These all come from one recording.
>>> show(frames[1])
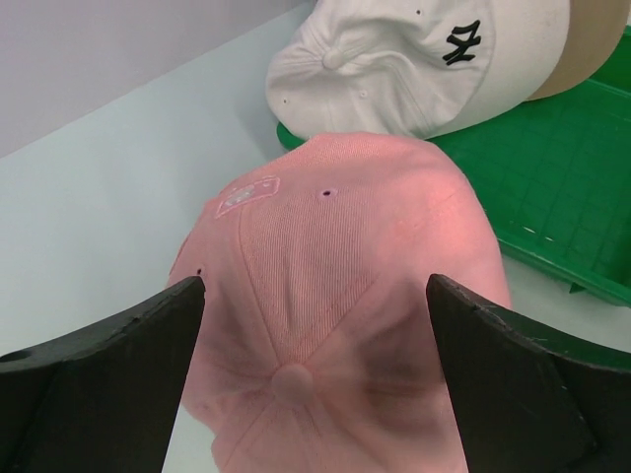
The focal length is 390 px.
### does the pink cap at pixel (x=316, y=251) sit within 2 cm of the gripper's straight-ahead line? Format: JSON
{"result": true}

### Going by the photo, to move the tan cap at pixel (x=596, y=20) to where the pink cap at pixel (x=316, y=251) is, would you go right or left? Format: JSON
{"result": "left"}

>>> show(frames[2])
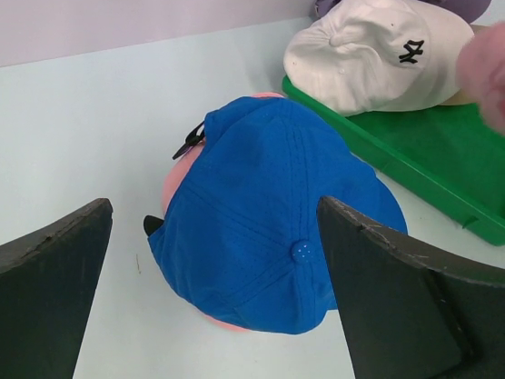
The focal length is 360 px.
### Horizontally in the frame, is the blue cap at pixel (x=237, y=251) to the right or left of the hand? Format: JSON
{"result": "right"}

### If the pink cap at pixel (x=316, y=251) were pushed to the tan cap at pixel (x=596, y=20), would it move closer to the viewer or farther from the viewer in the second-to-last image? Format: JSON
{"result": "farther"}

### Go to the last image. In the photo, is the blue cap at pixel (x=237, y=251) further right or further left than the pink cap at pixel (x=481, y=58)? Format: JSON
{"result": "left"}

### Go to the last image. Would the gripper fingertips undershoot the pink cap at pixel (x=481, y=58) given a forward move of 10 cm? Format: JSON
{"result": true}

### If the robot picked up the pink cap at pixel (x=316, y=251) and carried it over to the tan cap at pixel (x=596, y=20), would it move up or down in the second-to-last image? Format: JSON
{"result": "up"}

